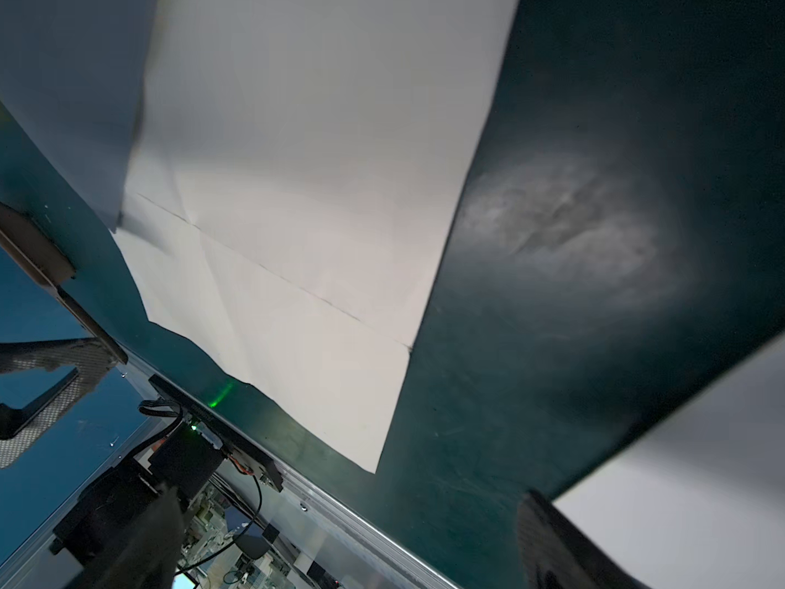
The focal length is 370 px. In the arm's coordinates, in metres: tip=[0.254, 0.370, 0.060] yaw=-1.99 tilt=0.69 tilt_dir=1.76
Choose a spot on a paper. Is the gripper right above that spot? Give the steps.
Paper: at (315, 111)
Spot straight below the gripper: (429, 373)
Error right in the image ≈ -0.040 m
Error up in the image ≈ 0.068 m
Image right, in the arm's axes = (cos(yaw), sin(yaw)) = (cos(-1.99), sin(-1.99)) = (-0.407, -0.913)
Image up, in the arm's axes = (-sin(yaw), cos(yaw)) = (0.913, -0.407)
Move = error right × image right + error up × image up = -0.040 × (-0.407, -0.913) + 0.068 × (0.913, -0.407) = (0.078, 0.009) m
Goal = tip + move = (0.254, 0.370) + (0.078, 0.009) = (0.332, 0.379) m
Length of the move = √(0.078² + 0.009²) = 0.079 m
Lined up (within 0.02 m)? 0.079 ≥ 0.02, so no
